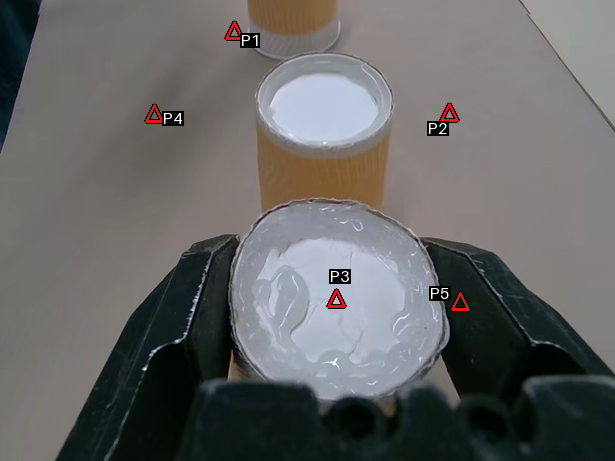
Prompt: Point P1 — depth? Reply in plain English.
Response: About 30.7 centimeters.

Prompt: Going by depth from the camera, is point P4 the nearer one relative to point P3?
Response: nope

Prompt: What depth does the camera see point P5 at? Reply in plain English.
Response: 8.0 centimeters, roughly.

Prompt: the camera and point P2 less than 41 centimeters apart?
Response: yep

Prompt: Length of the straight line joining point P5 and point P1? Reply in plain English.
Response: About 30.1 centimeters.

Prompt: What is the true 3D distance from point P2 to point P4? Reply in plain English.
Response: I'd say 20.2 centimeters.

